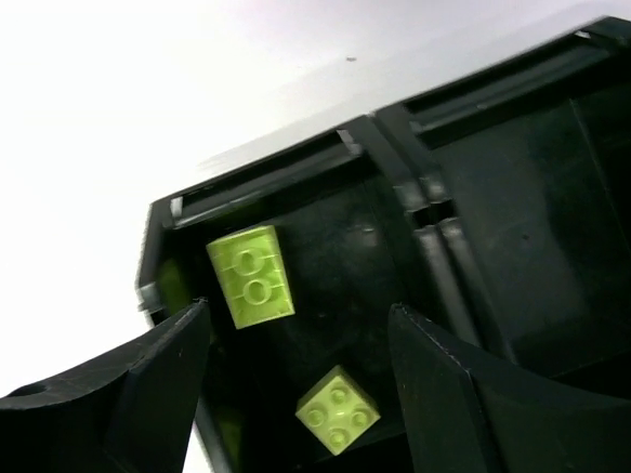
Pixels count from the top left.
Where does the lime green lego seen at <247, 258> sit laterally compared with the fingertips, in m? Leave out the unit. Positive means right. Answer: -0.026
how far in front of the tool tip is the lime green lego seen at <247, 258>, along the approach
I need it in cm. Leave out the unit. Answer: 6.1
